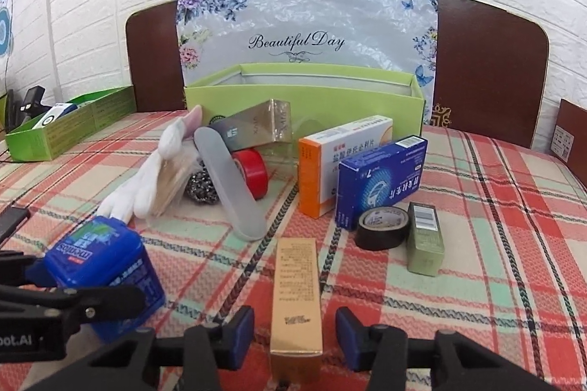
Query: Is the gold box at (296, 301) small enough across to fit a 1 centimetre opening?
Result: no
Query: What's the camera depth reading for the cloth at (498, 293)? Answer in a sentence.
Result: The photo places the cloth at (498, 293) at a depth of 18.3 centimetres.
Query: Which sits in front relative to the camera, the green bin at (305, 96) or the gold box at (296, 301)? Answer in a sentence.
Result: Between the green bin at (305, 96) and the gold box at (296, 301), the one that comes first in depth is the gold box.
